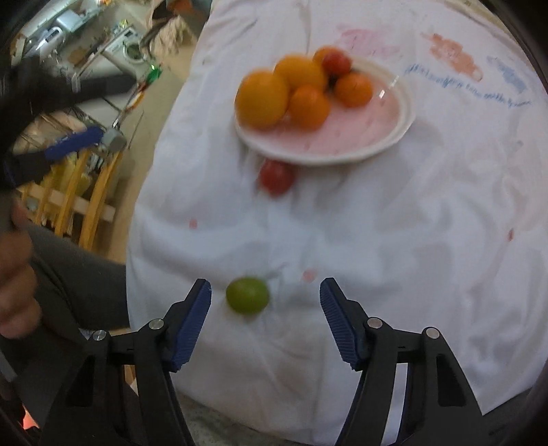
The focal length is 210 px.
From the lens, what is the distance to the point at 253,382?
13.7 cm

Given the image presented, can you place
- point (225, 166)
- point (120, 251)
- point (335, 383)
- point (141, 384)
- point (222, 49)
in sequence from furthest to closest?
point (120, 251), point (222, 49), point (225, 166), point (335, 383), point (141, 384)

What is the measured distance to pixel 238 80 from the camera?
25.0 centimetres

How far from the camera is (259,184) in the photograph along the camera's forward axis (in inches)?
7.89

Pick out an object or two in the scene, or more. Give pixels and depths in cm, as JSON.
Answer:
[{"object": "green fruit", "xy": [247, 295], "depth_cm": 14.6}, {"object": "white bedsheet", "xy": [377, 240], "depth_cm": 14.6}, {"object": "plate", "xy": [404, 120], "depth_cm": 14.7}]

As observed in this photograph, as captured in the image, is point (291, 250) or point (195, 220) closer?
point (291, 250)

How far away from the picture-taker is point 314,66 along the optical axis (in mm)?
175

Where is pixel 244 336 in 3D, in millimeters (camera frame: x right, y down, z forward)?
(-17, 86, 153)

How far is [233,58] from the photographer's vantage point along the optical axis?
0.265 metres

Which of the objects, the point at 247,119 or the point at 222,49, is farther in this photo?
the point at 222,49

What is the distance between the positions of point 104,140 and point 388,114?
2046 mm

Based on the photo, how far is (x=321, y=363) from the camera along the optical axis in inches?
5.00

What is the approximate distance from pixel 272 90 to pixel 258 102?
0.018 metres

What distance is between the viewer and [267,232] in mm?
181

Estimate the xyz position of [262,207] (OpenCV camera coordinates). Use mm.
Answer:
(-3, -19, 192)

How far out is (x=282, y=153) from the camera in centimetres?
17.4

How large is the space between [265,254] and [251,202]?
0.053 m

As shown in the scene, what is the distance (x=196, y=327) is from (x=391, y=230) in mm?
150
